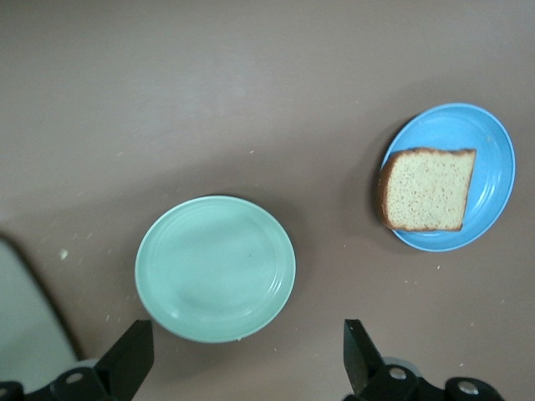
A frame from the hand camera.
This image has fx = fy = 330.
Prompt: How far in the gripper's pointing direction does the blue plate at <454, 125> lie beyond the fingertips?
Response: 275 millimetres.

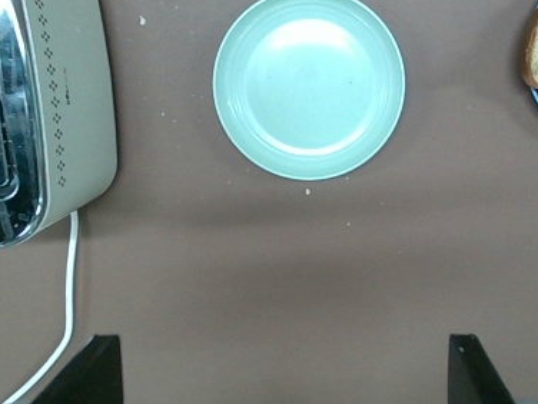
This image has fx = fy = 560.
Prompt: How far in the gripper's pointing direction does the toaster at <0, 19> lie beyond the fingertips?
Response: 253 millimetres.

